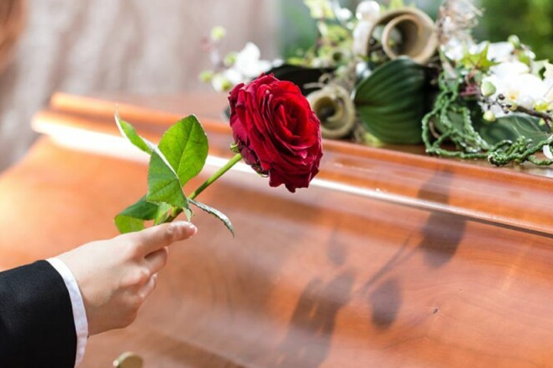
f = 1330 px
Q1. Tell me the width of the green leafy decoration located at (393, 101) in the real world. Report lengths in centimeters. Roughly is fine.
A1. Width-wise, the green leafy decoration located at (393, 101) comes in at 9 centimeters.

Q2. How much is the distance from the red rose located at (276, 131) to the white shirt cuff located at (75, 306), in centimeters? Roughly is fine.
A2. The red rose located at (276, 131) and the white shirt cuff located at (75, 306) are 23 centimeters apart.

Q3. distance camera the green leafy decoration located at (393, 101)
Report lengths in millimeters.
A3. From the lens, the green leafy decoration located at (393, 101) is about 1440 millimeters away.

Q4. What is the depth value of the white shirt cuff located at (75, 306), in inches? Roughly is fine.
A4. From the viewpoint of this photo, the white shirt cuff located at (75, 306) is 44 inches away.

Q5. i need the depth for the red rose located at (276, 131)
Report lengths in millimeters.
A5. The red rose located at (276, 131) is at a depth of 1091 millimeters.

